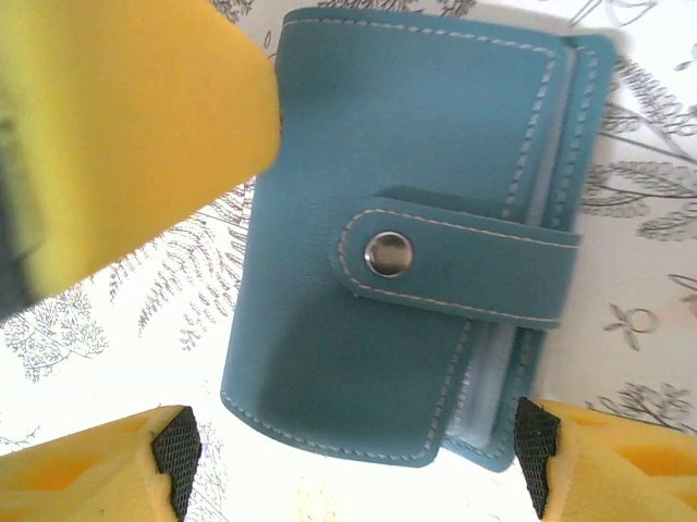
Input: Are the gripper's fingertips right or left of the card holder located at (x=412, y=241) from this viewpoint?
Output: Left.
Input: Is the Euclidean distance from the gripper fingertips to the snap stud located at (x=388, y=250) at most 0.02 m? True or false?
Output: False.
